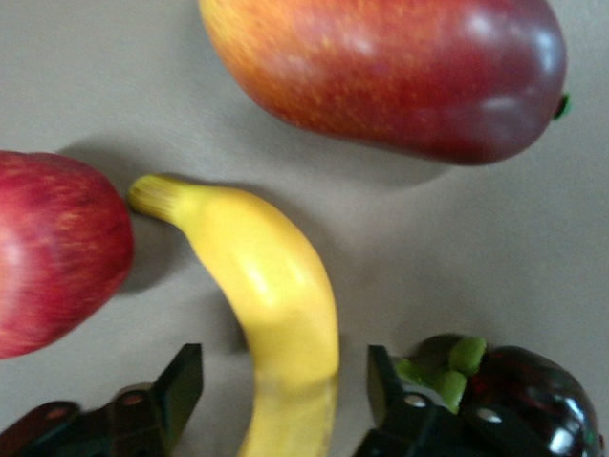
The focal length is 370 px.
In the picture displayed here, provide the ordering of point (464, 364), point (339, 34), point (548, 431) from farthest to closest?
point (464, 364)
point (548, 431)
point (339, 34)

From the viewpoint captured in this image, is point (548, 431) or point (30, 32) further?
point (30, 32)

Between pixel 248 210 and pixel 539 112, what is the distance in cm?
9.9

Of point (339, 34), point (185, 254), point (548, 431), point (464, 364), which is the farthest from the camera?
point (185, 254)

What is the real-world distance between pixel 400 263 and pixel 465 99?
0.265 ft

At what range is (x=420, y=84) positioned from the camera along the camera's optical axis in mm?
99

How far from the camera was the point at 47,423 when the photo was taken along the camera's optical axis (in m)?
0.099

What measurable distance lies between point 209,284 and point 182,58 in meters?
0.098

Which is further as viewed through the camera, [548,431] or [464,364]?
[464,364]

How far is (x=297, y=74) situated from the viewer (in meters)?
0.103

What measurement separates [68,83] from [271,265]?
0.387ft

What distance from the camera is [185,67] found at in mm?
154

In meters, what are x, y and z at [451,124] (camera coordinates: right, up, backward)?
(0.043, 0.030, -0.107)

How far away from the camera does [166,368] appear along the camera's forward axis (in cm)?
13.3

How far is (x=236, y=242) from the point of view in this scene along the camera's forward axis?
13.4 centimetres

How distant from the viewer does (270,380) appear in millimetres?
140

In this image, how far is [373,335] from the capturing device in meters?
0.171

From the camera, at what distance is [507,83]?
4.05 inches

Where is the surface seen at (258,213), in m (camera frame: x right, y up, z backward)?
(-0.017, 0.005, -0.138)

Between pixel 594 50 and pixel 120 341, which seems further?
pixel 120 341

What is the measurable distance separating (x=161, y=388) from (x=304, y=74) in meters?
0.108

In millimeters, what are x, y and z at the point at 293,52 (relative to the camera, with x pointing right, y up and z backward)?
(-3, 48, -102)

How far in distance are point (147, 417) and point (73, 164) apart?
0.090 meters
